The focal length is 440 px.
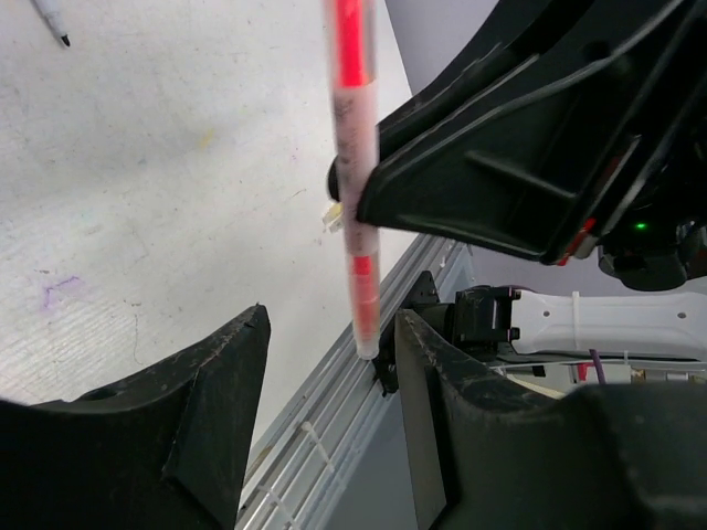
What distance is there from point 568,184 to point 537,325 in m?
0.368

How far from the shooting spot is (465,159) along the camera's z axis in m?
0.120

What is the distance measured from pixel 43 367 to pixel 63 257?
0.204ft

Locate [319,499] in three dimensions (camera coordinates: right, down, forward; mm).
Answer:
(-25, 227, 424)

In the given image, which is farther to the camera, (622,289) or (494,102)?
(622,289)

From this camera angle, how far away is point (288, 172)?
1.376 ft

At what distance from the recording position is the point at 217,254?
0.341 meters

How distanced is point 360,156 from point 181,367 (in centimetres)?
6.2

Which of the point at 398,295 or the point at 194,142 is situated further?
the point at 398,295

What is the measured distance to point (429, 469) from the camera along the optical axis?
87mm

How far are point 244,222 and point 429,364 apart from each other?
301 millimetres

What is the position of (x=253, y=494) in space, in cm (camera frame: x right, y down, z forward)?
(-7.7, 18.9, 36.3)

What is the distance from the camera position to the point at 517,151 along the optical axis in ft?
0.432

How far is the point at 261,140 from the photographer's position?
1.285ft

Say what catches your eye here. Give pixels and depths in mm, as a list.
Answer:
- pen (354, 166): 105 mm

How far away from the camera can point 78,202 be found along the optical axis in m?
0.259

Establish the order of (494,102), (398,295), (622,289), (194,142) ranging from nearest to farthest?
1. (494,102)
2. (194,142)
3. (398,295)
4. (622,289)

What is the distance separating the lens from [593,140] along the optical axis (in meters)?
0.135
